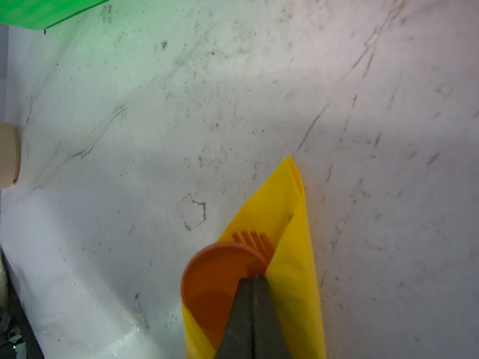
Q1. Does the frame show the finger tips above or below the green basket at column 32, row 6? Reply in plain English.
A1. The finger tips appear below the green basket at column 32, row 6 in the frame.

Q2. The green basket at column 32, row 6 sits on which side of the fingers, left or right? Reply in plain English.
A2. Looks like left.

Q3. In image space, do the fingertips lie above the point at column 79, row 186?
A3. No.

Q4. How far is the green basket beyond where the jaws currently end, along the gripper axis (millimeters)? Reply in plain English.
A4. That'd be 177 mm.

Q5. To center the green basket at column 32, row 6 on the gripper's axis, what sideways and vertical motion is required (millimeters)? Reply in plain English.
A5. Move 199 mm left and 124 mm up.

